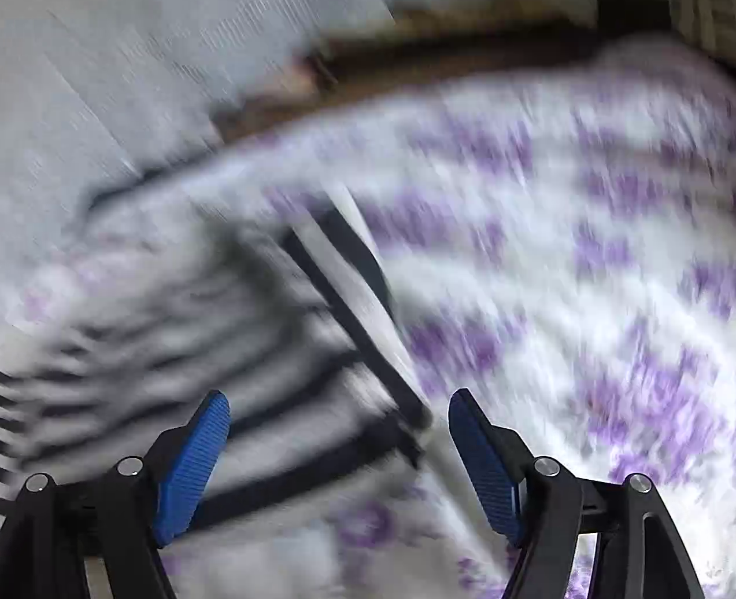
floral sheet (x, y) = (599, 313)
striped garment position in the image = (200, 348)
